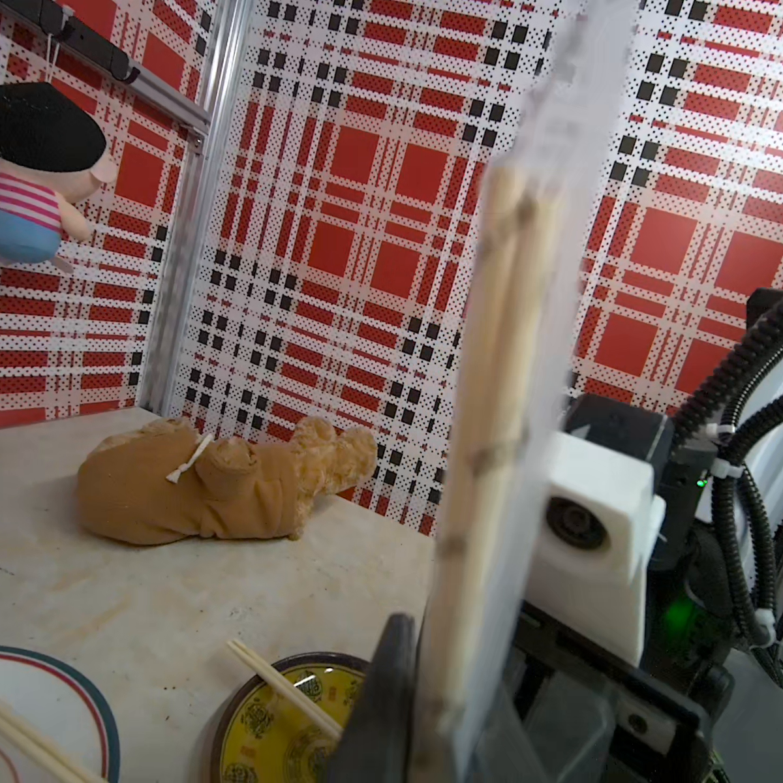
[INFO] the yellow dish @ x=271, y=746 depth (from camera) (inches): 11.5
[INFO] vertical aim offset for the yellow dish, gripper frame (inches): 9.6 down
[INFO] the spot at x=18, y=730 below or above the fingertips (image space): below
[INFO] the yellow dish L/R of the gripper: left
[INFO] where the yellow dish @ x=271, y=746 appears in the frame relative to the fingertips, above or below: below
